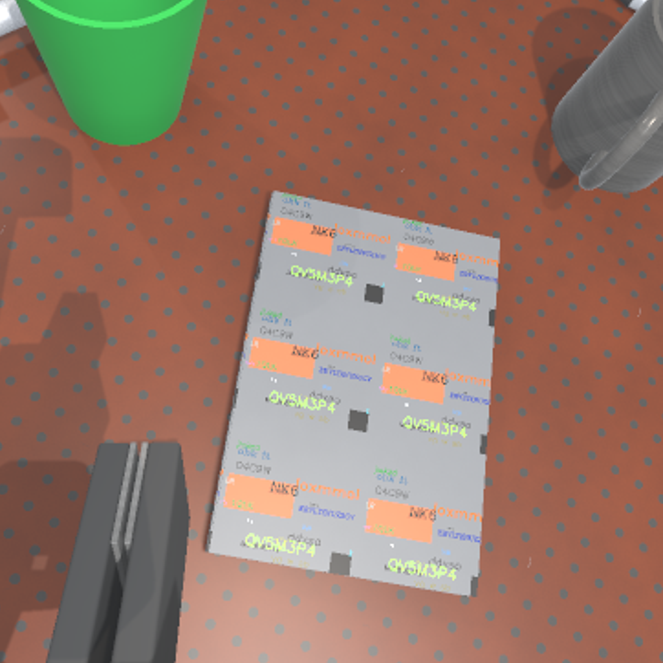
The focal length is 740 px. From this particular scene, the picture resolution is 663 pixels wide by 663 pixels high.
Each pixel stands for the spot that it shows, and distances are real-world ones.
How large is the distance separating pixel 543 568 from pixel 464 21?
12.56 inches

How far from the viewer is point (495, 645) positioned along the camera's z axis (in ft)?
1.142

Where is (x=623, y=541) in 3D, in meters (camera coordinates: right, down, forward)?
(0.144, 0.104, 0.376)

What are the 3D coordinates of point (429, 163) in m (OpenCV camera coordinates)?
(0.055, -0.095, 0.419)

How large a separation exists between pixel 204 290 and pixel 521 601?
21.4cm

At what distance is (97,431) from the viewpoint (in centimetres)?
33.8

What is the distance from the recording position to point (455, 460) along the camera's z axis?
357mm

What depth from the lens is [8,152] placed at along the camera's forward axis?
36.9 cm

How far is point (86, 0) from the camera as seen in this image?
1.186 feet

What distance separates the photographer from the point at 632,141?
356 millimetres

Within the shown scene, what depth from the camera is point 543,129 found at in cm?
44.2

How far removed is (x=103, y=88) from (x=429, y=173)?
18.4 centimetres

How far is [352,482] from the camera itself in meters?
0.343
